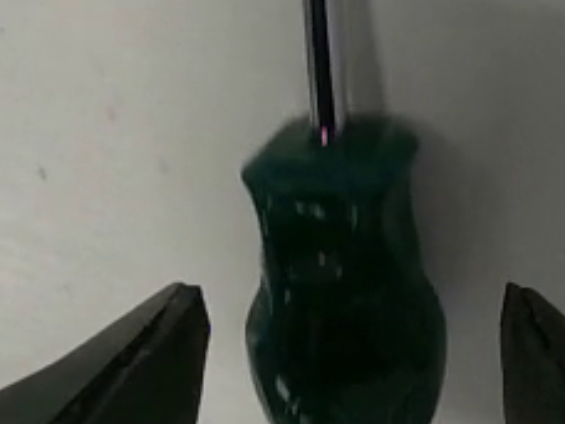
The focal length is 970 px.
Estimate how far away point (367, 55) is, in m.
0.155
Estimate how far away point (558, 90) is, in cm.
14.9
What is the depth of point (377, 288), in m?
0.152
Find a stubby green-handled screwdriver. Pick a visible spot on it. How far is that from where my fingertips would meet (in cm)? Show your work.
Where the fingertips would meet: at (351, 309), depth ≈ 14.9 cm
Stubby green-handled screwdriver: at (345, 316), depth ≈ 15.2 cm
Forward = object depth - fingertip depth = 15.2 - 14.9 = 0.3 cm
Right of the fingertips ≈ -0.1 cm
Down from the fingertips ≈ 0.1 cm
Straight-line distance = sqrt(forward^2 + right^2 + down^2) = sqrt(0.3^2 + (-0.1)^2 + 0.1^2) = 0.3 cm
